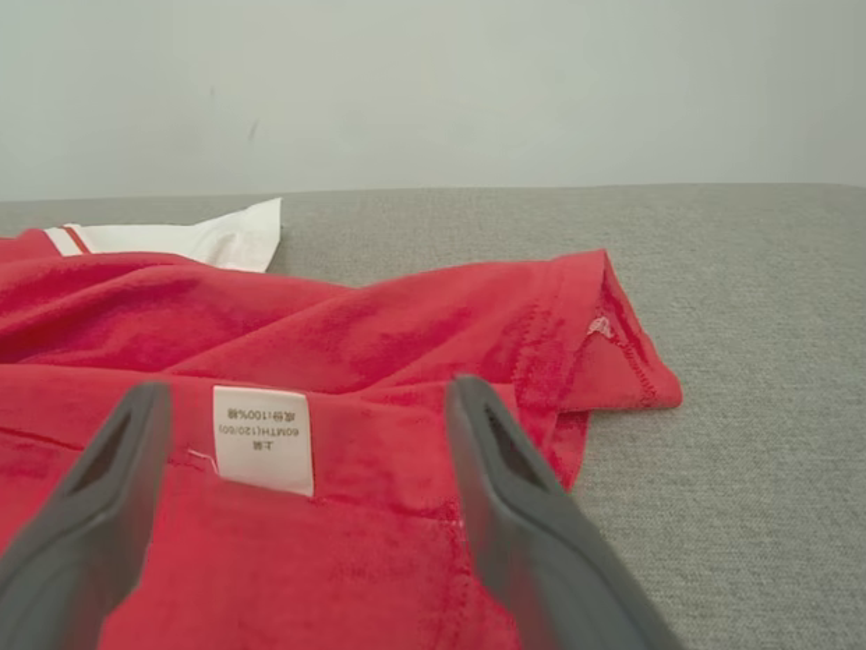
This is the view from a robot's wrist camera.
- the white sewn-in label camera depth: 18.1 cm
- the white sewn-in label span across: 2.6 cm
